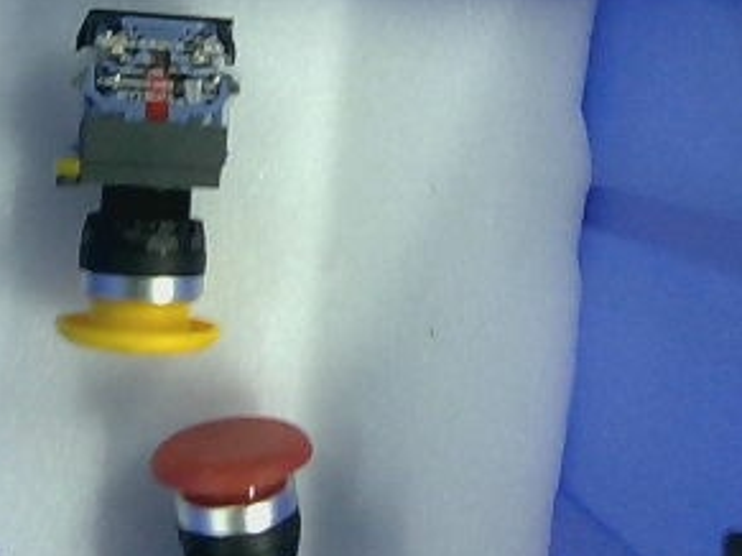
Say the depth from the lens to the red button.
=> 27.6 centimeters
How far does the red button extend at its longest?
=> 3.7 centimeters
